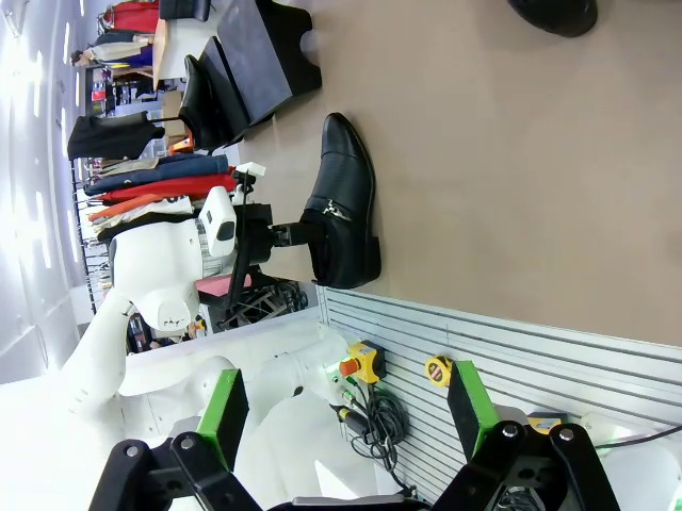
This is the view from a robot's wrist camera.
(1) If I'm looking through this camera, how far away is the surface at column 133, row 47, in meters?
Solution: 3.492 m, roughly.
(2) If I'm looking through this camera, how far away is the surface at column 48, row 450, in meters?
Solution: 1.231 m, roughly.
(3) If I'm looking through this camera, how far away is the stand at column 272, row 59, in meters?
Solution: 0.599 m, roughly.
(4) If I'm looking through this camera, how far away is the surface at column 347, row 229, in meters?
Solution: 0.551 m, roughly.
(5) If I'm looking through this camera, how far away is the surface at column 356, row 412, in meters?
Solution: 1.058 m, roughly.
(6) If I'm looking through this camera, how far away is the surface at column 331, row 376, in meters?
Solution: 0.967 m, roughly.
